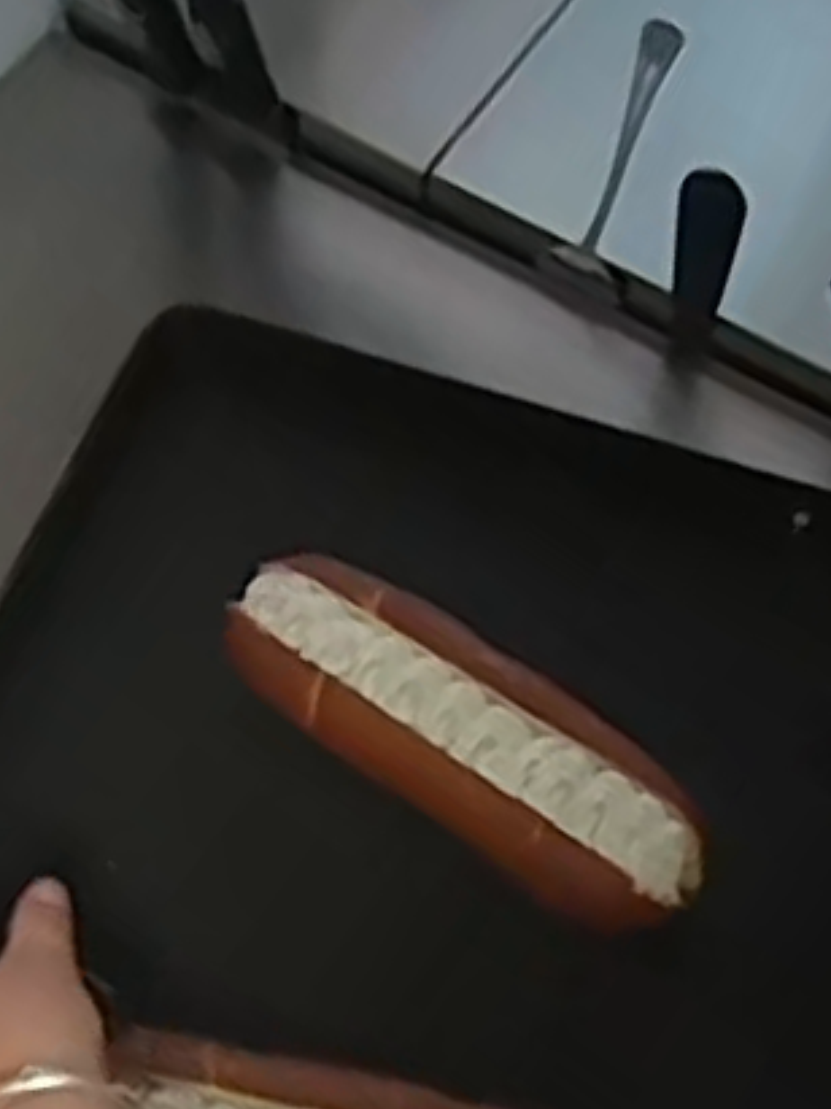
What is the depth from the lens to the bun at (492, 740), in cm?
63.7
